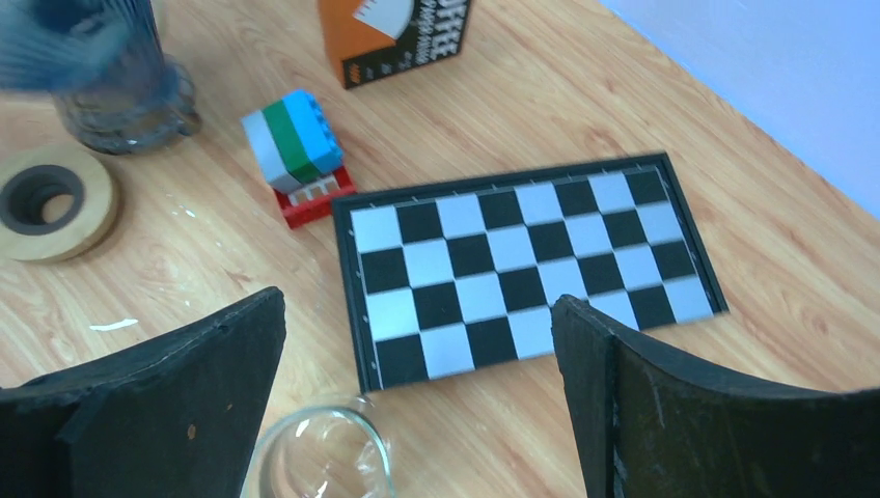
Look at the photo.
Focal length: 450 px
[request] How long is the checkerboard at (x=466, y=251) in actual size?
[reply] 0.31 m
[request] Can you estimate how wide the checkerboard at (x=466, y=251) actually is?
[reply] 0.16 m
